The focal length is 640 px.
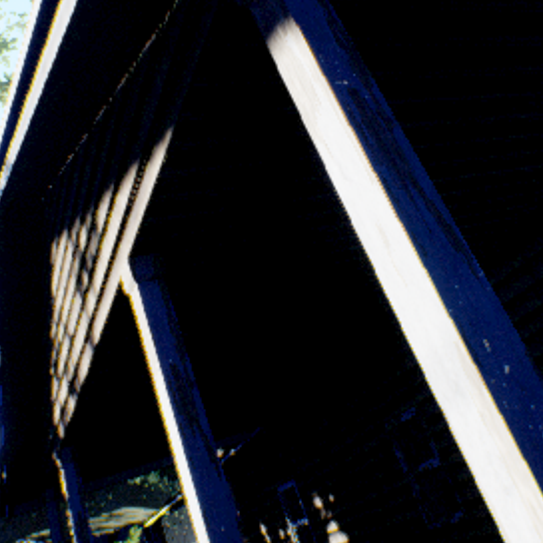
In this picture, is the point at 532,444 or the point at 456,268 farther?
the point at 456,268

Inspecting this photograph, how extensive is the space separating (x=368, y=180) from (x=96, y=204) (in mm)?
3384

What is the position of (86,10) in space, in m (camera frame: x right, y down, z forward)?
(-0.78, -1.10, 2.54)

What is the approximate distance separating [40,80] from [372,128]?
2201 millimetres

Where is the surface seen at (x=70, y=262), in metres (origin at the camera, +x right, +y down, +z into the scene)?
(-1.89, -0.13, 6.04)

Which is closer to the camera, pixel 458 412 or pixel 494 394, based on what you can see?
pixel 494 394

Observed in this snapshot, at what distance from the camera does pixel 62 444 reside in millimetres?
8154

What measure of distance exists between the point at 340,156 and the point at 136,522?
62.7 metres

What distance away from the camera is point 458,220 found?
5975 mm

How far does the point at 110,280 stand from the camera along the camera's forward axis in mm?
4765

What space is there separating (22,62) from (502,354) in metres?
2.80

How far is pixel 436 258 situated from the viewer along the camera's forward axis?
176 centimetres

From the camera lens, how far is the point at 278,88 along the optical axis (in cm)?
311

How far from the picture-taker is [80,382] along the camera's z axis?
639 cm

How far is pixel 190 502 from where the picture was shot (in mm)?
3859

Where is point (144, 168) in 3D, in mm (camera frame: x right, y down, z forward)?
(-742, -621, 3666)

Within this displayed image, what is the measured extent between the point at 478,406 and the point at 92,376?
508 cm

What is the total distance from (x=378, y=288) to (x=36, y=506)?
7073 mm

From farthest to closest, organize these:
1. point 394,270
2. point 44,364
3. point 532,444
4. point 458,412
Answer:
1. point 44,364
2. point 394,270
3. point 458,412
4. point 532,444

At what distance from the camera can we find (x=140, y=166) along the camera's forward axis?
3727mm

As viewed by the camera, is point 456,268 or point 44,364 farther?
point 44,364

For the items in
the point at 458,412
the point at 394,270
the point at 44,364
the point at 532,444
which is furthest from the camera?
the point at 44,364

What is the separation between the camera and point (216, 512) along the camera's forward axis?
3750 mm
